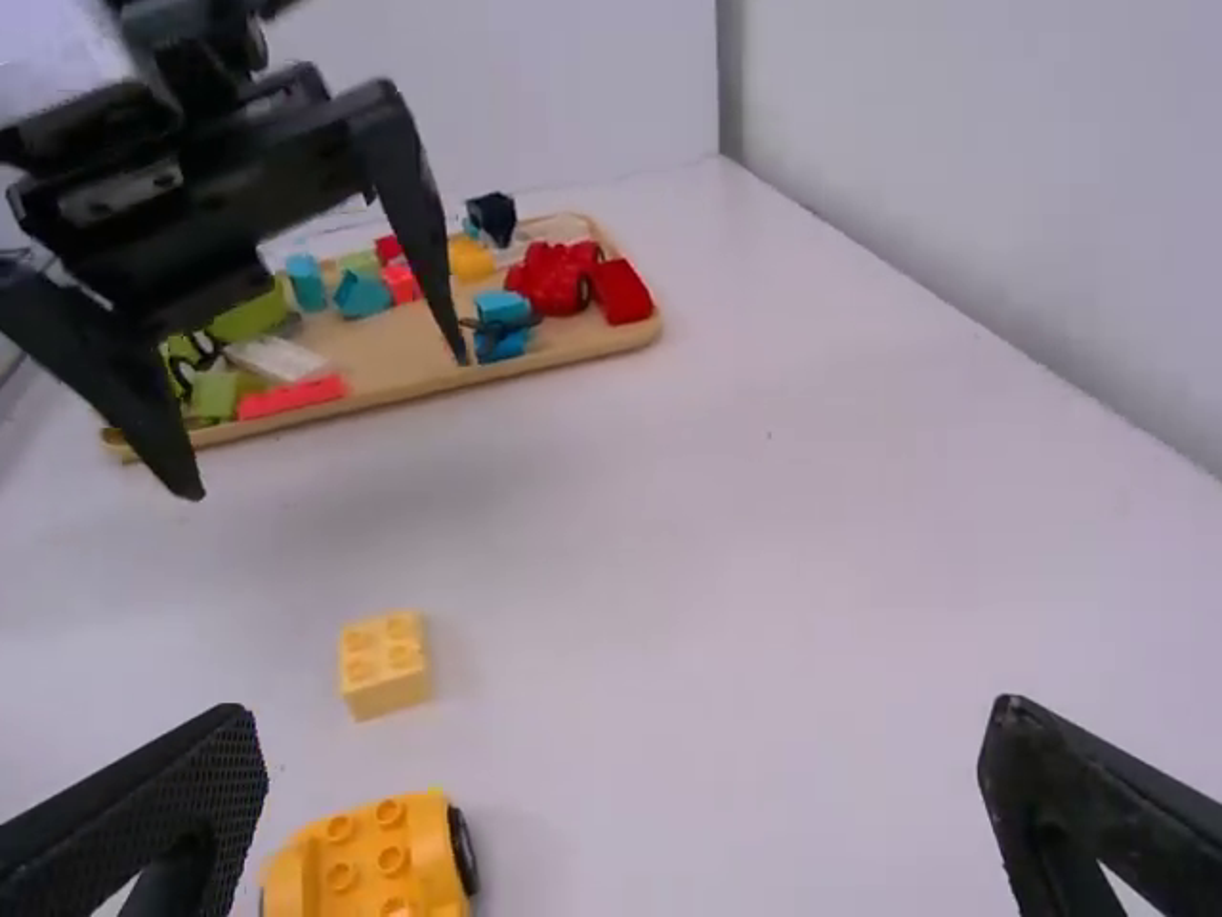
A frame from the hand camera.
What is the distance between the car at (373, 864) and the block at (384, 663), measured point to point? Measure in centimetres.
Looks like 8.1 centimeters.
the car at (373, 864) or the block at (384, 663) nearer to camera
The car, it seems.
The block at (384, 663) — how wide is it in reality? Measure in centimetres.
Close to 3.6 centimeters.
